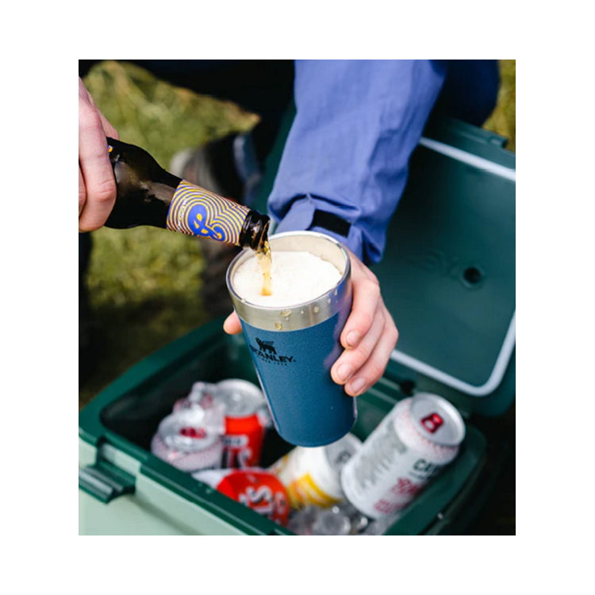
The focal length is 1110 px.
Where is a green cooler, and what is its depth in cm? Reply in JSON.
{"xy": [428, 355], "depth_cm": 113.7}
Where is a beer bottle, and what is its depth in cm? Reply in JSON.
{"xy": [177, 202], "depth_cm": 82.2}
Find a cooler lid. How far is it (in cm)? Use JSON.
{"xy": [453, 262], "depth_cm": 108.7}
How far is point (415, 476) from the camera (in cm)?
100.4
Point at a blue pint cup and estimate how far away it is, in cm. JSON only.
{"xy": [300, 346], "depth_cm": 81.0}
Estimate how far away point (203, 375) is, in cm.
116.9
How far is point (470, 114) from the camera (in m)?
1.18
